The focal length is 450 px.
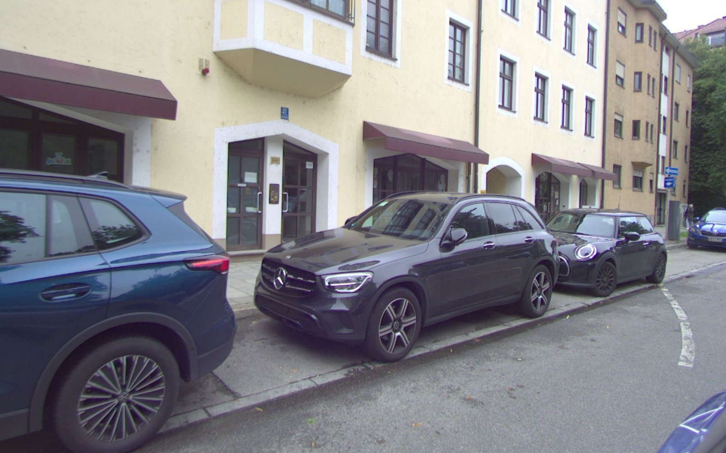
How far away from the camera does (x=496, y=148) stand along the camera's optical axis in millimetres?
15980

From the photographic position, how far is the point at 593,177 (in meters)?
23.0

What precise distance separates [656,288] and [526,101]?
10743 mm

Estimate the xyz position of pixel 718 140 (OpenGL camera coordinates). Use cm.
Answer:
(3314, 783, -4343)

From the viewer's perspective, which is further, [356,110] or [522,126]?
[522,126]

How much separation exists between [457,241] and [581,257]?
385cm

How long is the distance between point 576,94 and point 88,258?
73.5 ft

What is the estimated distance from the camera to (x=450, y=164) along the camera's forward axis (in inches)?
563

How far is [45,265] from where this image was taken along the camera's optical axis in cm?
235

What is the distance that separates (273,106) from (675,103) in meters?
35.0

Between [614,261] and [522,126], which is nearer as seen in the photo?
[614,261]

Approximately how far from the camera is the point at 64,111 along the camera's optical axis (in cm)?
681

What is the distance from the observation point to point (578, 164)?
19416mm

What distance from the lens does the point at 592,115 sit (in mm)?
22922

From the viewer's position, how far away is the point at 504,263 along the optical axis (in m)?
5.64

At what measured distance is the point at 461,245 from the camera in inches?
196

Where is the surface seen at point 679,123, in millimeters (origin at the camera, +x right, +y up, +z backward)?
(23679, 7475, -34612)

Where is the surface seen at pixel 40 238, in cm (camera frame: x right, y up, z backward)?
(-180, -6, -239)

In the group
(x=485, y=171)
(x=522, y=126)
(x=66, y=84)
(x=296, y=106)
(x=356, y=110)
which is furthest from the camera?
(x=522, y=126)

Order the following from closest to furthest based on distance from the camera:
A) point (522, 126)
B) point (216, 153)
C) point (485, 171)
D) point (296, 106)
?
point (216, 153), point (296, 106), point (485, 171), point (522, 126)

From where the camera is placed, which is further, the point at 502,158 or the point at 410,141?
the point at 502,158

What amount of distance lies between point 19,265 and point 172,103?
5.35 m

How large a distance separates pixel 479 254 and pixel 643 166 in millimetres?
28490
